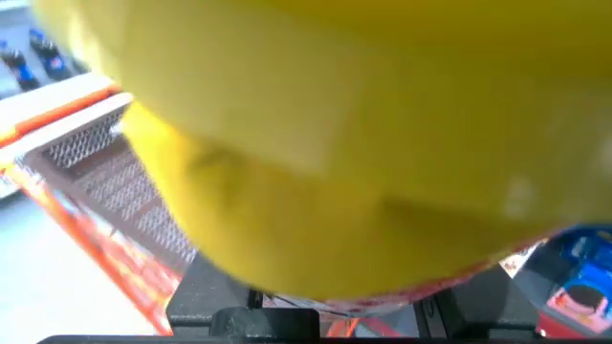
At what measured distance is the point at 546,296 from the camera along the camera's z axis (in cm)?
74.6

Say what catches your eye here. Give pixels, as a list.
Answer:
- yellow snack bag (363, 143)
